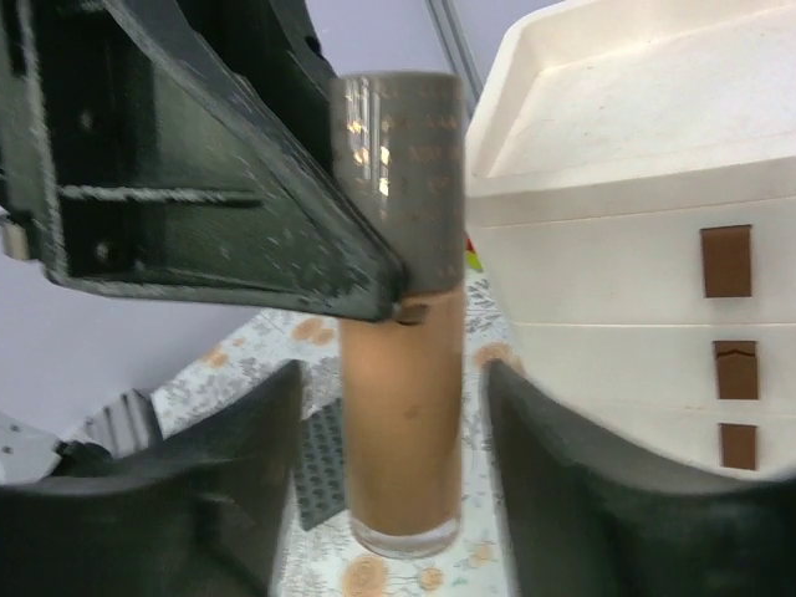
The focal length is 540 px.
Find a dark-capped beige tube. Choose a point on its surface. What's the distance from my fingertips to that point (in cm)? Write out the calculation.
Where the fingertips would meet: pixel (394, 371), depth ≈ 14.9 cm
Dark-capped beige tube: pixel (397, 108), depth ≈ 10.8 cm
Forward = object depth - fingertip depth = 10.8 - 14.9 = -4.1 cm
Right of the fingertips ≈ 0.1 cm
Down from the fingertips ≈ -5.8 cm
Total distance = sqrt(forward^2 + right^2 + down^2) = sqrt((-4.1)^2 + 0.1^2 + (-5.8)^2) = 7.1 cm
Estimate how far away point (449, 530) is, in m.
0.137
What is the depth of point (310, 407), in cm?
60.5
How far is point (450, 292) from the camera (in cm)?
12.0
